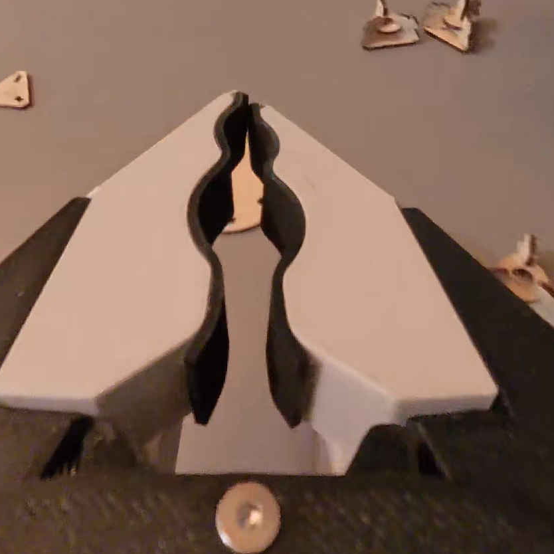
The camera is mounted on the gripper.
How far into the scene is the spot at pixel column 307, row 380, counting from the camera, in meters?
0.077 m

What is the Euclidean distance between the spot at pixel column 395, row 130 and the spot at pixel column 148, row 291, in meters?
0.200 m

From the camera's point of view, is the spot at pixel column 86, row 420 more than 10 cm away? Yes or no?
no

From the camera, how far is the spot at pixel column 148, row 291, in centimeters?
8.0 cm

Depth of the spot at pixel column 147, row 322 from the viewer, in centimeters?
7.7 cm

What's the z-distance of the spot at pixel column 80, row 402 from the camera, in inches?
2.7 in

